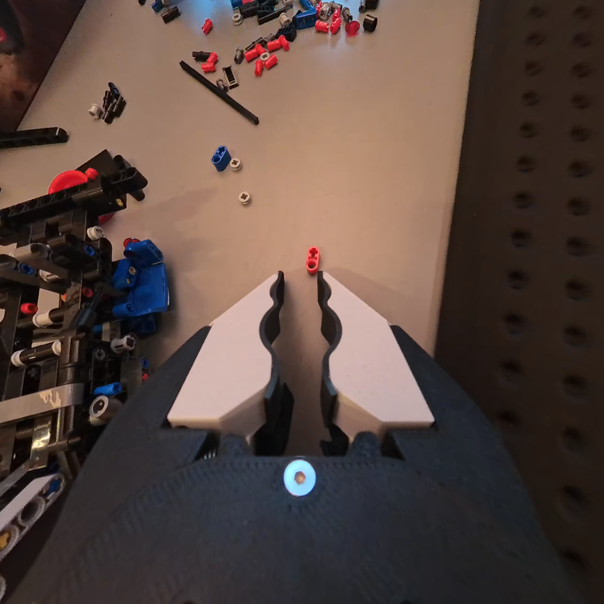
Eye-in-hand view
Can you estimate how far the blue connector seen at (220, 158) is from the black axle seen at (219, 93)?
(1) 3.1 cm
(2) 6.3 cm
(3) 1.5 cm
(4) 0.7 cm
2
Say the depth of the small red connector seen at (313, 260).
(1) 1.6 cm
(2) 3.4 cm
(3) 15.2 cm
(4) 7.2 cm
3
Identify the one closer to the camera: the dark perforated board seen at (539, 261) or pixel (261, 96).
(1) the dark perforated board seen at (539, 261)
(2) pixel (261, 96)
1
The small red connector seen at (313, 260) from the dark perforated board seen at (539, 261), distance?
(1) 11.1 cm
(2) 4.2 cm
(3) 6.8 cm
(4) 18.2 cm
1
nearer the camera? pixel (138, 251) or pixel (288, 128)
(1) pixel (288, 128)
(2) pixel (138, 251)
2
